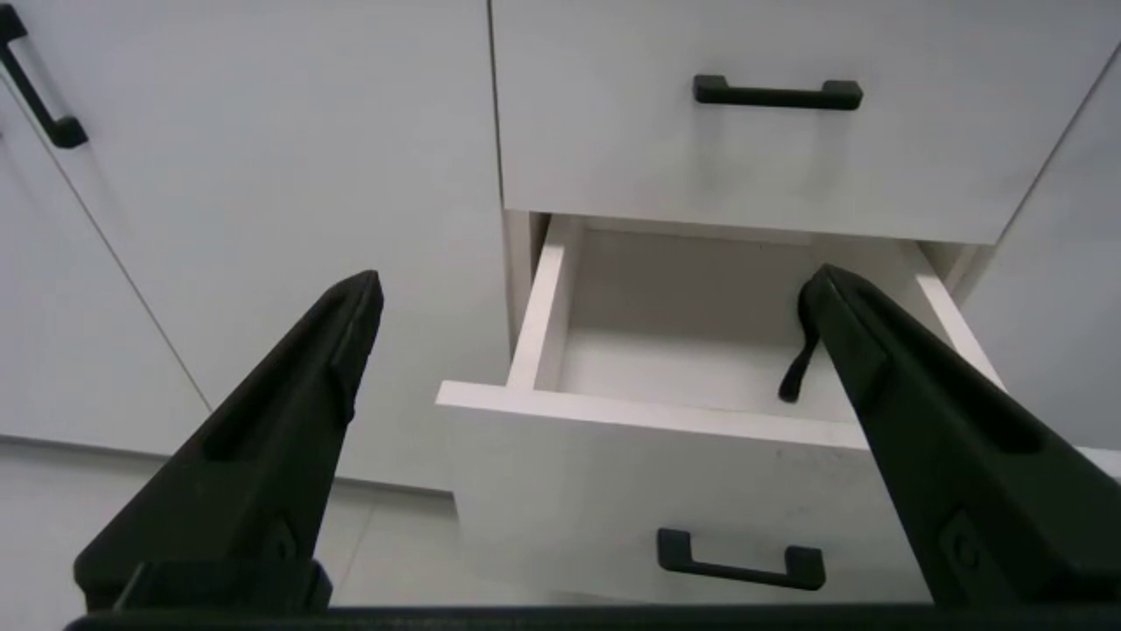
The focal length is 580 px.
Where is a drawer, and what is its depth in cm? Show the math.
Position in the image: (974, 70)
Opposite edges: (500, 121), (1069, 121)
Span in the image = 1069 - 500 = 569 px
Actual span: about 36.2 cm
Distance = focal length * actual span / span in the image = 580 * 36.2 / 569 = 36.9 cm
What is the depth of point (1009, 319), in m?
0.466
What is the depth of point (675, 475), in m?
0.326
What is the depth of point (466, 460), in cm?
34.0
